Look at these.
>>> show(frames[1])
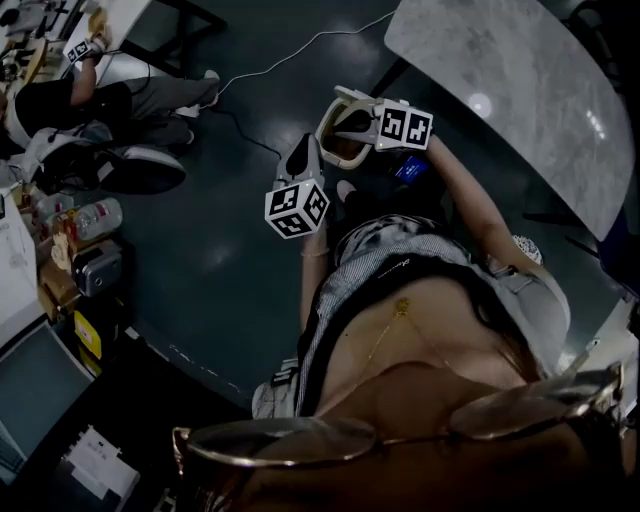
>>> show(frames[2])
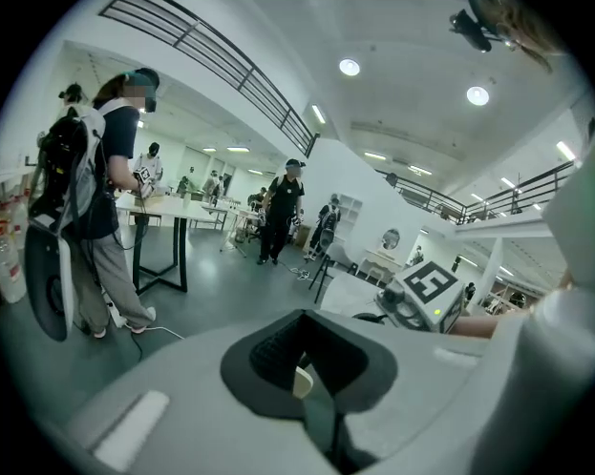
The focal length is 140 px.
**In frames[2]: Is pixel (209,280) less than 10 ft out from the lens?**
Yes

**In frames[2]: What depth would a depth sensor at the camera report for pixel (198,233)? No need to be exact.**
8 ft

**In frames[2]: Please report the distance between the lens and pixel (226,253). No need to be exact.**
7 ft

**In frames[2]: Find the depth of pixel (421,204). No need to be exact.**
14 ft

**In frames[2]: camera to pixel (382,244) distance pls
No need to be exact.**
11 ft

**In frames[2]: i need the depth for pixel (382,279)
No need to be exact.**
11 ft

